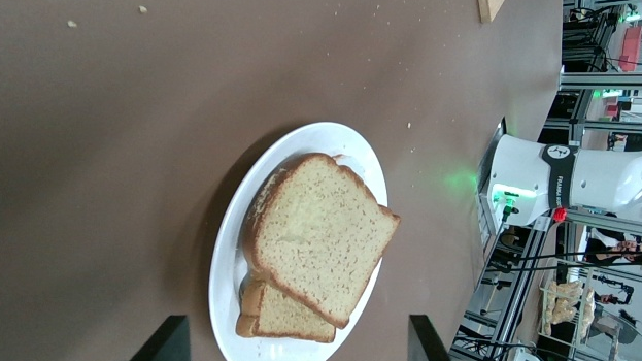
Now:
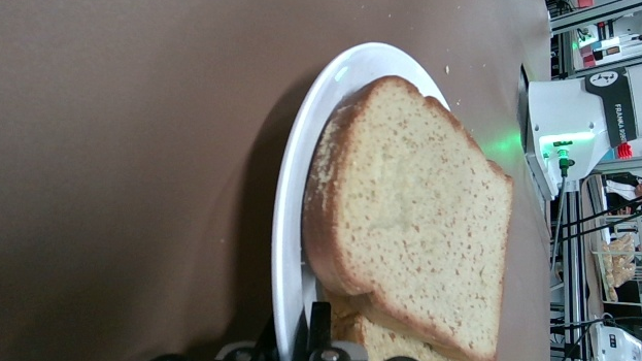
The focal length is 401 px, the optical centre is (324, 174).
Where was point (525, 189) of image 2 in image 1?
[467, 222]
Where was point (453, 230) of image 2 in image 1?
[336, 247]
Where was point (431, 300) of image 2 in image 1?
[307, 283]
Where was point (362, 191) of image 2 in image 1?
[278, 220]
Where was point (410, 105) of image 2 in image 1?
[327, 171]
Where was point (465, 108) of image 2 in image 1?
[419, 154]
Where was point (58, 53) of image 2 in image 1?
[148, 123]
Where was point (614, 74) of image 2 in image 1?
[567, 151]
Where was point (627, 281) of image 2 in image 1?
[564, 321]
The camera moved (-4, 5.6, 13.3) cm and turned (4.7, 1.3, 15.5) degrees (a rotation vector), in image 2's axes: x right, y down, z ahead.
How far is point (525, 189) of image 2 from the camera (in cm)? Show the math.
In image 1: (467, 222)
Lens distortion: small
Corrected for the turn = (467, 222) rotated by (-4.7, -1.3, -15.5) degrees = (470, 216)
Shift in x = 470 - 525 = -55 px
Pixels from centre = 470 - 324 = 146 px
Depth = (focal length × move right - pixels from centre × move ahead) / shift = (401 × (-4) - 146 × 13.3) / (-55) = (-1604 - 1941.8) / (-55) = -3545.8 / (-55) = 64.5 cm
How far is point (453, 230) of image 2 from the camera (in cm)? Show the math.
In image 1: (336, 247)
Lens distortion: small
Corrected for the turn = (336, 247) rotated by (-4.7, -1.3, -15.5) degrees = (351, 276)
Shift in x = 351 - 453 = -102 px
Pixels from centre = 351 - 324 = 27 px
Depth = (focal length × move right - pixels from centre × move ahead) / shift = (401 × (-4) - 27 × 13.3) / (-102) = (-1604 - 359.1) / (-102) = -1963.1 / (-102) = 19.2 cm
